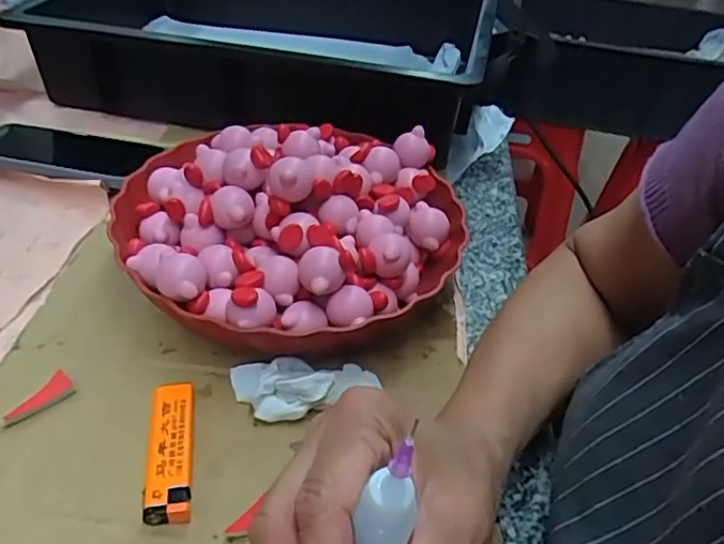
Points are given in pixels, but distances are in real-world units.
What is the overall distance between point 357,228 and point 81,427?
20.8 cm

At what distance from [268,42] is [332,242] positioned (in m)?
0.530

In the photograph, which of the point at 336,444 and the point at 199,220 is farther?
the point at 199,220

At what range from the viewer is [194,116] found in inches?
23.93

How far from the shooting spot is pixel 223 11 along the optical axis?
0.774 metres

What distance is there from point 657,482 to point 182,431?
23.3 centimetres

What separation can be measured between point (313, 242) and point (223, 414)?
0.118 metres

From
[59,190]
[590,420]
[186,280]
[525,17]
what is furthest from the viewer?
[525,17]

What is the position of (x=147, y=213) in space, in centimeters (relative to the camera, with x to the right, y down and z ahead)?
(-15.3, -4.2, 43.9)

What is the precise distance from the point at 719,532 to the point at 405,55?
706mm

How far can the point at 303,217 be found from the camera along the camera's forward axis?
0.395 meters

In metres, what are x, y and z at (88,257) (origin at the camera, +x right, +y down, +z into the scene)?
(-0.201, -0.011, 0.453)

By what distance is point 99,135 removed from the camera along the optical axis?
22.72 inches

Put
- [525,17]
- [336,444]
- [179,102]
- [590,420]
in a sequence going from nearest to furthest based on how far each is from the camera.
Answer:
[336,444] → [590,420] → [179,102] → [525,17]

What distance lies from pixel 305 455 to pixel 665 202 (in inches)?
8.59

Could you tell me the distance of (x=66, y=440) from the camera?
0.340 m

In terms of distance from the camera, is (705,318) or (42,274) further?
(42,274)

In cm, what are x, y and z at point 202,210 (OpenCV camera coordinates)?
(-10.5, -4.1, 40.7)

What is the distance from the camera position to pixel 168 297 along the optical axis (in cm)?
36.0

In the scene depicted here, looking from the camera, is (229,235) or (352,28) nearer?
(229,235)

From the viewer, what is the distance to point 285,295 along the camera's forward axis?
37.8 cm

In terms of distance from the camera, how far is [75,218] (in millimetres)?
499

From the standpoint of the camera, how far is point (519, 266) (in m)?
0.500
